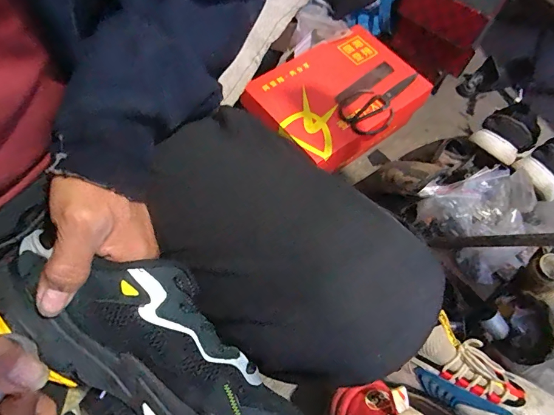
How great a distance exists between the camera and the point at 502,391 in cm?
46.1

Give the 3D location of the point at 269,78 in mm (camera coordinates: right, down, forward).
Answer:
(-14, -237, 704)

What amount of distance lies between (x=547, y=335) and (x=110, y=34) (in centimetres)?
64.0

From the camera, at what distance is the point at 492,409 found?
0.457 metres

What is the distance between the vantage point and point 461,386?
468 millimetres

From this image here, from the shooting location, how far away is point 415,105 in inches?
29.43

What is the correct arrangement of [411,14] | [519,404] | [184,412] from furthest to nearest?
[411,14] > [519,404] > [184,412]

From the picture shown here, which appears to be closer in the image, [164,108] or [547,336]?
[164,108]

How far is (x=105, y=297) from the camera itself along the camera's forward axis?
0.248 metres

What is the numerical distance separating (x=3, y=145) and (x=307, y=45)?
590mm

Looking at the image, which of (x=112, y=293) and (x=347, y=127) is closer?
(x=112, y=293)

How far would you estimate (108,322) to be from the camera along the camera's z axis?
0.257m

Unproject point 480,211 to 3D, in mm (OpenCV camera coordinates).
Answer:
(325, 6, 613)

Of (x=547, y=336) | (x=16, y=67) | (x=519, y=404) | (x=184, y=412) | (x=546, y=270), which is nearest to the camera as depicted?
(x=16, y=67)

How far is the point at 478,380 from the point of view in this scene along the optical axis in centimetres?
46.5

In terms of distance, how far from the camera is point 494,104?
0.840m

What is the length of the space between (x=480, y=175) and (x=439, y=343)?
28.6cm

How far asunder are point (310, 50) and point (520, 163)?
0.417 metres

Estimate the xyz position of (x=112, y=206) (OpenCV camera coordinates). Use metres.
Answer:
(-0.106, -0.001, 0.247)

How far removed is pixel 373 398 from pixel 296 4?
26.01 inches

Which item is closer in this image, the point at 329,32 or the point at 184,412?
the point at 184,412

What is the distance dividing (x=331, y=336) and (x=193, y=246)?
11.4 cm

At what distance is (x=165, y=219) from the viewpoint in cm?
28.2
